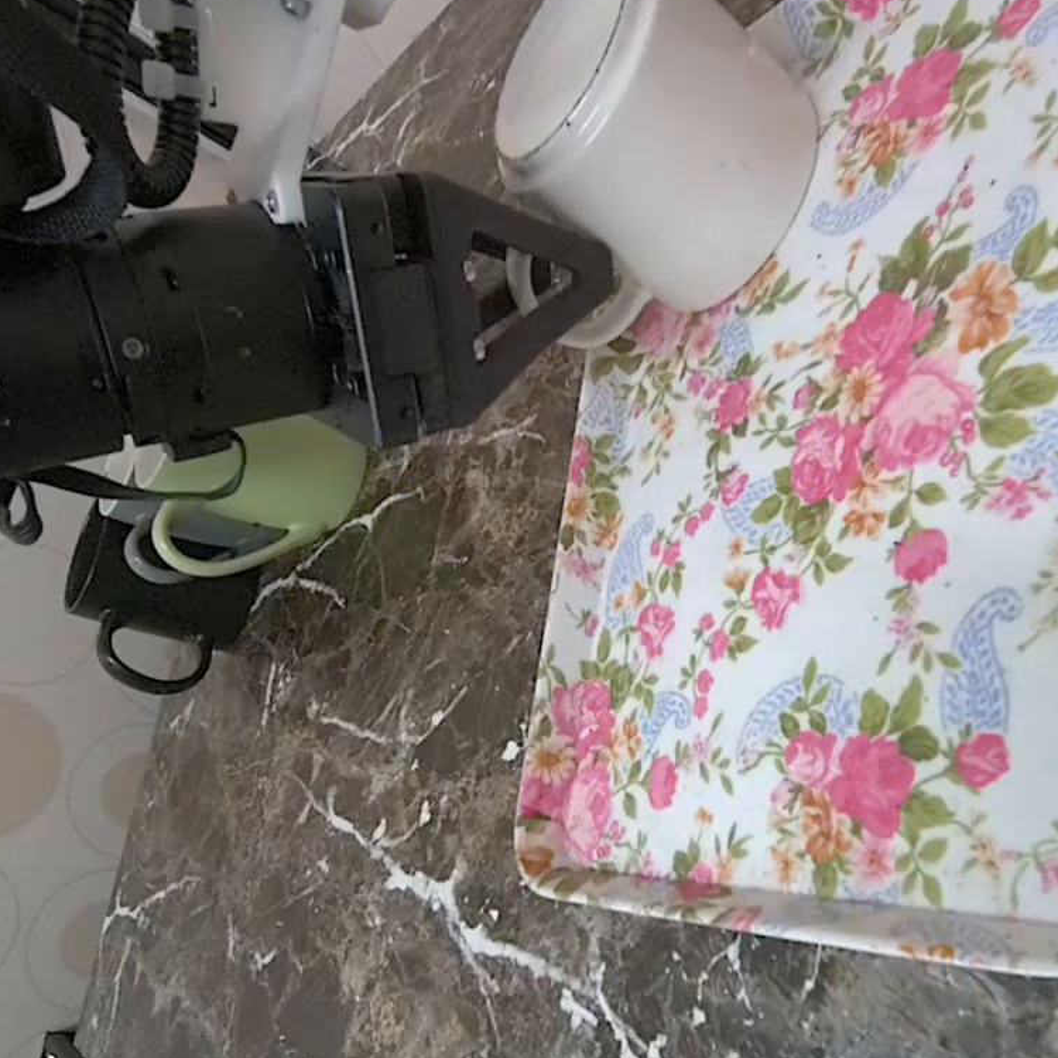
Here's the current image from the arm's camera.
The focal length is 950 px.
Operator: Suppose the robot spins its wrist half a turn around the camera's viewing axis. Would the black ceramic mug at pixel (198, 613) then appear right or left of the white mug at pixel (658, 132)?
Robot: right
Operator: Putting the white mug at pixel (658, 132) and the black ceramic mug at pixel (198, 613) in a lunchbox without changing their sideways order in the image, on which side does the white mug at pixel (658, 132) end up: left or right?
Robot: right
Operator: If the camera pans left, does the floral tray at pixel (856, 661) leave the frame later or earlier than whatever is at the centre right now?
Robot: earlier
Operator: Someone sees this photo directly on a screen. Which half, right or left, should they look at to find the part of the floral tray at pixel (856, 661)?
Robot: right
